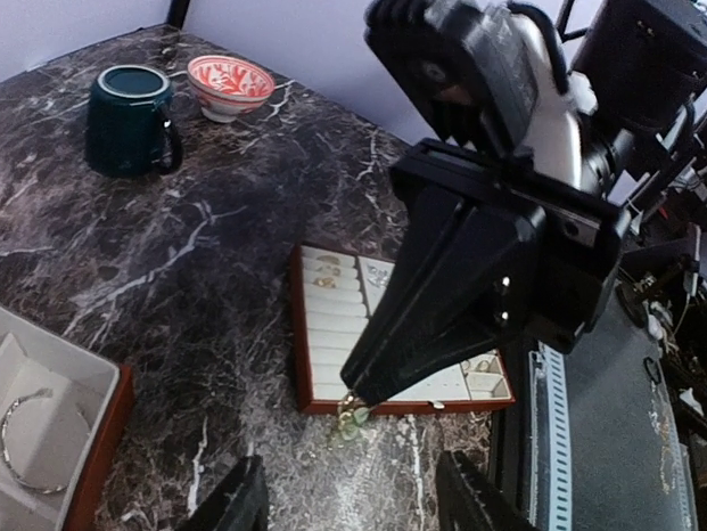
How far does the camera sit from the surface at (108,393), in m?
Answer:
0.163 meters.
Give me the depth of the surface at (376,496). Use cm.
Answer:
25.5 centimeters.
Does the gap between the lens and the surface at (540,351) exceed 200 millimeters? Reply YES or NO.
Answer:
YES.
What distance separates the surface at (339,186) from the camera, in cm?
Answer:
48.2 centimeters.
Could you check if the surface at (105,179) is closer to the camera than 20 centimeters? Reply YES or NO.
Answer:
NO.
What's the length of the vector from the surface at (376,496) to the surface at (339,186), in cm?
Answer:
35.4 centimeters.
